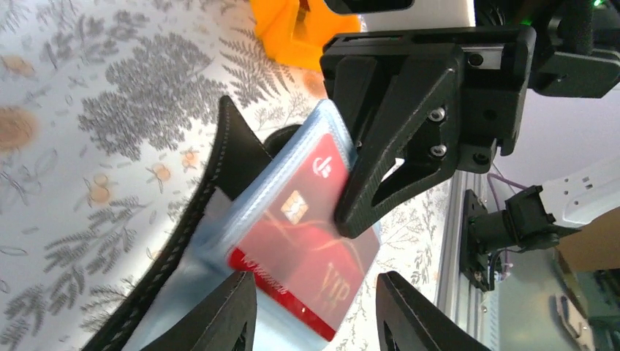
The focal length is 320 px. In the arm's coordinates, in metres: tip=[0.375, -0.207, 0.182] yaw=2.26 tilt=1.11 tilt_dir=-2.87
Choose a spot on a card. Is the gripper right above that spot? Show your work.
Card: pixel (308, 263)
Where the gripper would land: (284, 296)
Error right in the picture ≈ 0.008 m
Error up in the picture ≈ 0.011 m
Picture right, in the arm's axes = (cos(yaw), sin(yaw)) = (cos(2.26), sin(2.26)) = (-0.636, 0.772)
Picture up, in the arm's axes = (-sin(yaw), cos(yaw)) = (-0.772, -0.636)
Move = error right × picture right + error up × picture up = 0.008 × (-0.636, 0.772) + 0.011 × (-0.772, -0.636) = (-0.014, -0.001) m
New position = tip + move = (0.375, -0.207) + (-0.014, -0.001) = (0.361, -0.208) m
Distance to move = √((-0.014)² + (-0.001)²) = 0.014 m
Lined up (within 0.02 m)? 0.014 < 0.02, so yes
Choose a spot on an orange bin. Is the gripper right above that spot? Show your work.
Orange bin: pixel (291, 14)
Where the gripper would land: (284, 296)
Error right in the picture ≈ 0.053 m
Error up in the picture ≈ 0.309 m
Picture right, in the arm's axes = (cos(yaw), sin(yaw)) = (cos(2.26), sin(2.26)) = (-0.636, 0.772)
Picture up, in the arm's axes = (-sin(yaw), cos(yaw)) = (-0.772, -0.636)
Move = error right × picture right + error up × picture up = 0.053 × (-0.636, 0.772) + 0.309 × (-0.772, -0.636) = (-0.272, -0.156) m
New position = tip + move = (0.375, -0.207) + (-0.272, -0.156) = (0.103, -0.363) m
Distance to move = √((-0.272)² + (-0.156)²) = 0.314 m
Lined up (within 0.02 m)? 0.314 ≥ 0.02, so no
